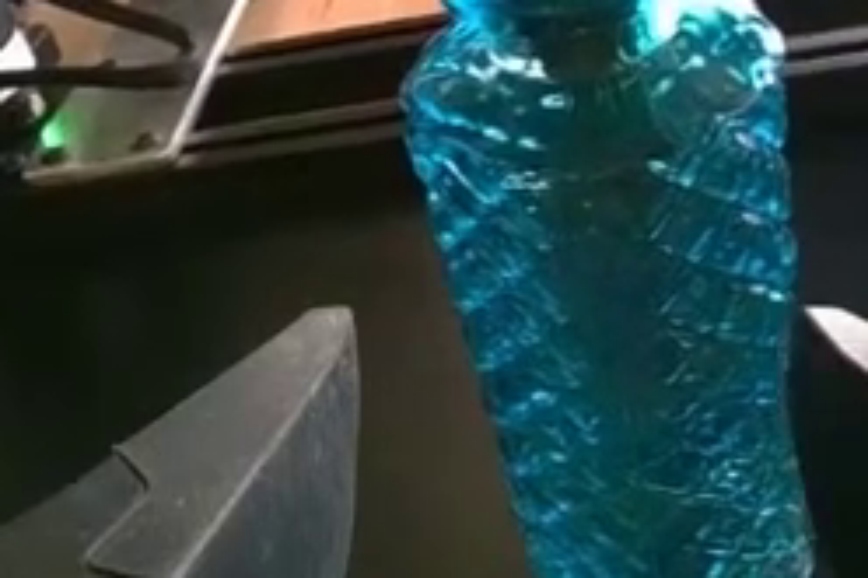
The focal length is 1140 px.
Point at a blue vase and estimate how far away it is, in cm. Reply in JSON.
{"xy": [596, 113], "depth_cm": 14.8}
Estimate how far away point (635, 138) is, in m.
0.15
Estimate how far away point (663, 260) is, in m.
0.16
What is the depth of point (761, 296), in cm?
16.9
